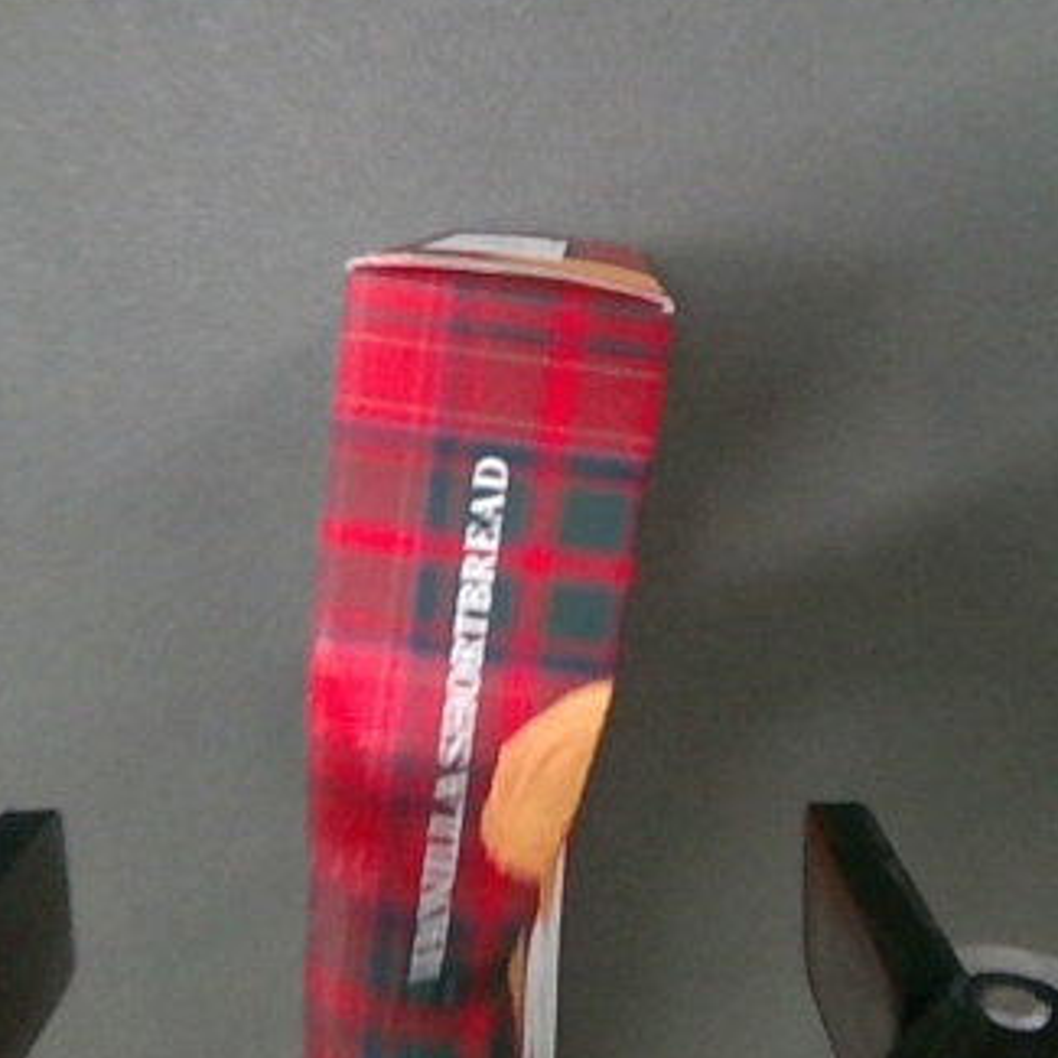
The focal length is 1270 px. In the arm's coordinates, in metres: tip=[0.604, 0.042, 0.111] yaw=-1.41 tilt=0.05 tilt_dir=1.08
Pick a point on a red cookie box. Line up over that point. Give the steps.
Red cookie box: pixel (483, 737)
Where the gripper would land: (426, 815)
Gap right in the picture ~ 0.008 m
Gap up in the picture ~ 0.013 m
Picture right, in the arm's axes = (cos(yaw), sin(yaw)) = (cos(-1.41), sin(-1.41)) = (0.160, -0.987)
Picture up, in the arm's axes = (-sin(yaw), cos(yaw)) = (0.987, 0.160)
Move = gap right * picture right + gap up * picture up = 0.008 * (0.160, -0.987) + 0.013 * (0.987, 0.160) = (0.014, -0.006) m
Target = tip + move = (0.604, 0.042) + (0.014, -0.006) = (0.618, 0.036) m
Distance to move = sqrt(0.014**2 + (-0.006)**2) = 0.015 m
Lined up before the move (within 0.02 m)? 0.015 < 0.02, so yes
